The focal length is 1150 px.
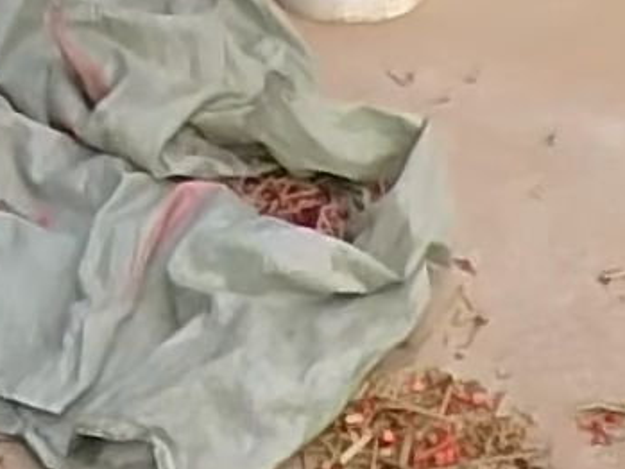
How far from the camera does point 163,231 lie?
1.249 m

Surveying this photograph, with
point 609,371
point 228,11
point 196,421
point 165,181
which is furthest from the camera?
point 228,11

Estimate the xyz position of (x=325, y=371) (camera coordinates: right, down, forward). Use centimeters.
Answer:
(1.2, 12.9, 109.4)

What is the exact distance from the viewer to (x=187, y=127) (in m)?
1.352

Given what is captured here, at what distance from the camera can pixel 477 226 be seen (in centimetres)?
142.8

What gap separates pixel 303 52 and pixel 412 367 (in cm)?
58.0

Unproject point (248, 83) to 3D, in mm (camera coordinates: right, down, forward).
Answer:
(-84, -198, 1496)

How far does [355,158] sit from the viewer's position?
1343 millimetres

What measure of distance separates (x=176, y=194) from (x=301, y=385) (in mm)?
319

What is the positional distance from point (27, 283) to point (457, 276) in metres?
0.471

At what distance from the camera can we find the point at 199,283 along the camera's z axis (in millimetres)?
1193

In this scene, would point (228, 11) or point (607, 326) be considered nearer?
point (607, 326)

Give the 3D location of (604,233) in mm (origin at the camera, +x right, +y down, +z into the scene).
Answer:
(348, -1, 1377)

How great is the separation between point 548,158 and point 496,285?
294 millimetres

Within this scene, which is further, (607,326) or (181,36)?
(181,36)

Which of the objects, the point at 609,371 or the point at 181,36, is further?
the point at 181,36

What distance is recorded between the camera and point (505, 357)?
1.214 meters

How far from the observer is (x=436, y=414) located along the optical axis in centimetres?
113.2

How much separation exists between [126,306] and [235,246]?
133 millimetres

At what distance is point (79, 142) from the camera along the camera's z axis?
136.3cm

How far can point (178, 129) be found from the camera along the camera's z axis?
1.355m

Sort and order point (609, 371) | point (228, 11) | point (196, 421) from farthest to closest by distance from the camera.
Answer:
point (228, 11) → point (609, 371) → point (196, 421)

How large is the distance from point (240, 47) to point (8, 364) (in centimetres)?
65.7
